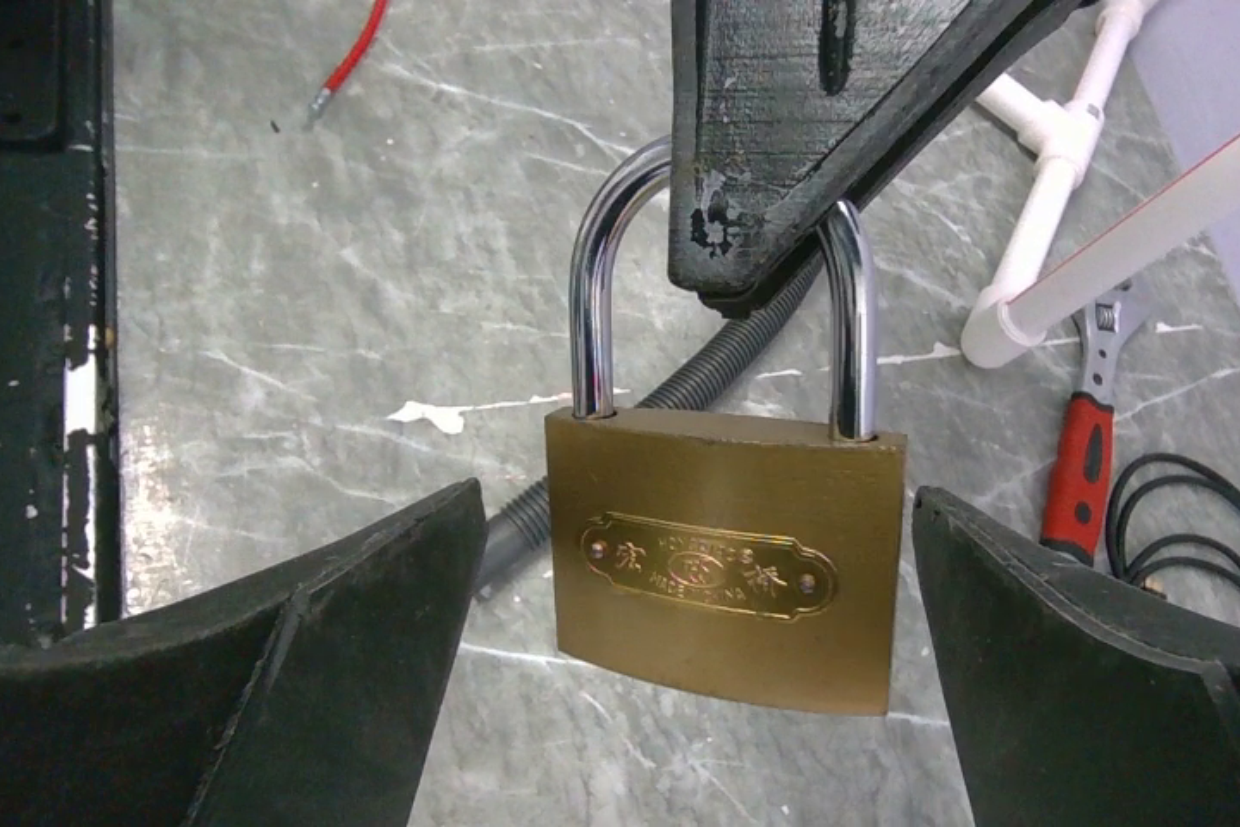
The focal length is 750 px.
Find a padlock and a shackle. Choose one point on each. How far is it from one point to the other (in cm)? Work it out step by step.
Padlock: at (727, 516), depth ≈ 12.6 cm
Shackle: at (636, 181), depth ≈ 12.9 cm
Gap across the image ≈ 5.9 cm
Depth gap = 12.9 - 12.6 = 0.3 cm
Total distance = √(gap across the image² + depth gap²) = √(5.9² + 0.3²) = 5.9 cm
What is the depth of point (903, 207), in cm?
48.7
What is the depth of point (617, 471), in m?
0.132
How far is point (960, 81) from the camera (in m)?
0.112
